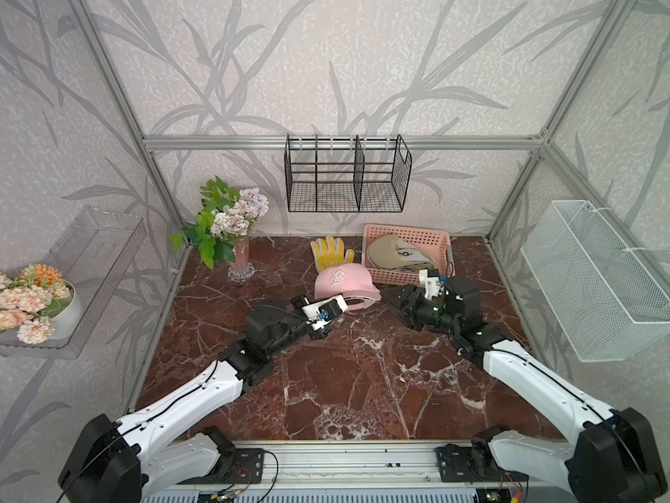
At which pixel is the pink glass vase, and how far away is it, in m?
(241, 271), 1.086 m
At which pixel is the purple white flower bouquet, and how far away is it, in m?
(227, 215), 0.852 m
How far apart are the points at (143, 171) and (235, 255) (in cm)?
43.3
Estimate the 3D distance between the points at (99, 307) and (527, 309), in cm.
121.6
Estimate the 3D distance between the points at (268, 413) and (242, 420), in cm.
6.6
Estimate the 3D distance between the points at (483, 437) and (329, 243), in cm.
74.9
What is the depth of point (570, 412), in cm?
44.5
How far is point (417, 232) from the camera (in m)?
1.151
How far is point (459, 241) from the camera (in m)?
1.227
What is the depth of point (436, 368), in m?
0.908
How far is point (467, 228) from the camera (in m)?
1.263
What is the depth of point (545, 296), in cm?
81.2
